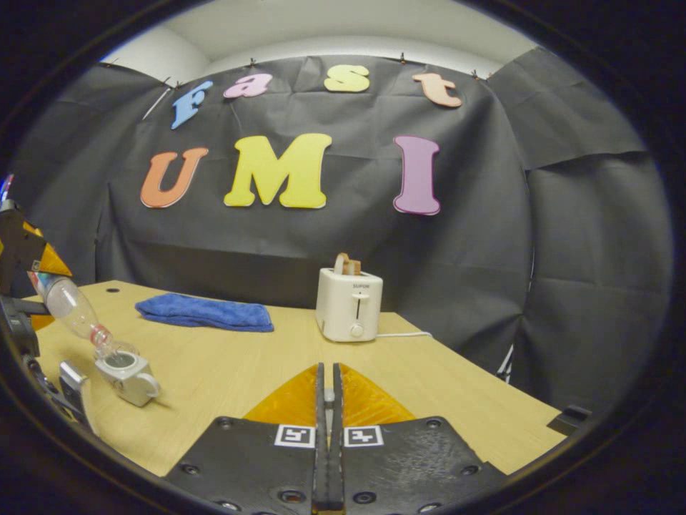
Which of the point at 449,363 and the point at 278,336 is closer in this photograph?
the point at 449,363

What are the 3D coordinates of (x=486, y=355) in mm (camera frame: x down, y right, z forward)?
(382, 534, 676)

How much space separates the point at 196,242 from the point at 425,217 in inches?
30.02

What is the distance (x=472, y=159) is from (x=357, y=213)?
0.486m

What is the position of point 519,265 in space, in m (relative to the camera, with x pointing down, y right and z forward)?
(0.010, 0.628, 0.667)

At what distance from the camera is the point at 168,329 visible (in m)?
0.385

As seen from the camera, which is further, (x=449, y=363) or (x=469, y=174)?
(x=469, y=174)

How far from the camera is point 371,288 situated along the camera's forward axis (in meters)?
0.494

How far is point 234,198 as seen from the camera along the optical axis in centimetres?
71.3

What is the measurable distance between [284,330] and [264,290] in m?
0.245

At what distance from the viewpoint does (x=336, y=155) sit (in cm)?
71.6

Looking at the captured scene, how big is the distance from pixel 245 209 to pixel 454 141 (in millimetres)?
771

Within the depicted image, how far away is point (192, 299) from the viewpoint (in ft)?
1.815

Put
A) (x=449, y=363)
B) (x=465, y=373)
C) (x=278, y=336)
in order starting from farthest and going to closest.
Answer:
1. (x=278, y=336)
2. (x=449, y=363)
3. (x=465, y=373)

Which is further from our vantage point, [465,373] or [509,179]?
[509,179]

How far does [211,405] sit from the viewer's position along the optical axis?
20.0cm

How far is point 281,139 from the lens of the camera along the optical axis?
0.717 m

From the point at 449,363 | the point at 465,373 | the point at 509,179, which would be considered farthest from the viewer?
the point at 509,179

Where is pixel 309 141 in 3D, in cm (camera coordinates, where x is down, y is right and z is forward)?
(-45.1, -10.4, 71.7)

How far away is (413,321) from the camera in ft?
2.411

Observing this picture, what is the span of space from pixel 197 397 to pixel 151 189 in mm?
887

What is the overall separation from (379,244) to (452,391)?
1.729ft

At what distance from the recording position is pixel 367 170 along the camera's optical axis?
0.712 meters
